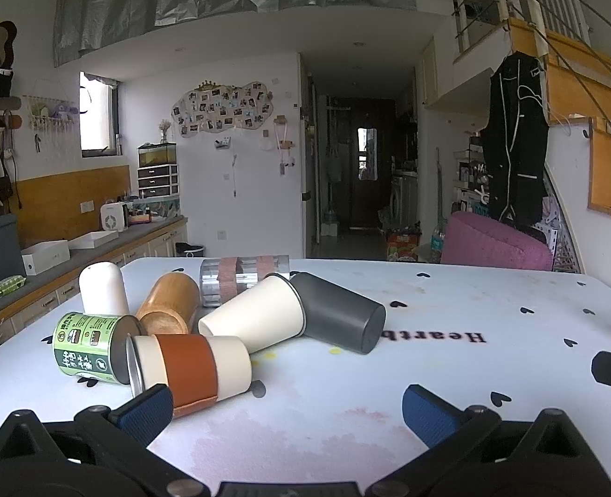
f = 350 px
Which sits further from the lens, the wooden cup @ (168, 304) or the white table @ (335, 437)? The wooden cup.
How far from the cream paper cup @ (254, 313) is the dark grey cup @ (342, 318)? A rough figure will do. Approx. 97 mm.
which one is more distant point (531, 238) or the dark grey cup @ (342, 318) Point (531, 238).
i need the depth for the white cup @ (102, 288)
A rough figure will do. Approx. 376 mm.
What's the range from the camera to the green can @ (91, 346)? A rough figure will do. Approx. 284 mm.
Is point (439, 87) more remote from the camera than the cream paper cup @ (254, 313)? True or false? True.
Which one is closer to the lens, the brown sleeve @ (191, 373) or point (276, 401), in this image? The brown sleeve @ (191, 373).
